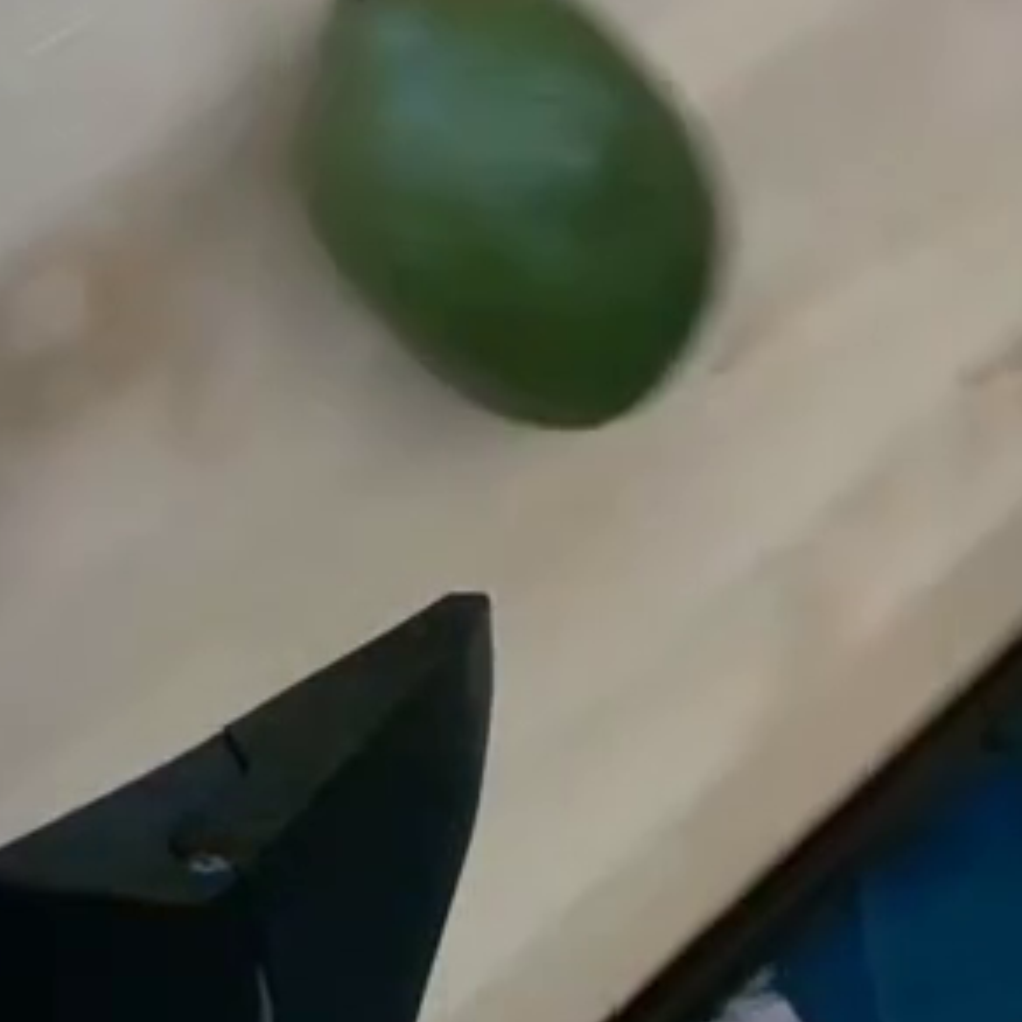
Q: How much jaw opening does the avocado require in centimetres?
A: 4.7
Q: What size is the avocado along its longest edge in centimetres?
A: 6.7
Q: Distance of the avocado from the lens in centimetres?
A: 14.1
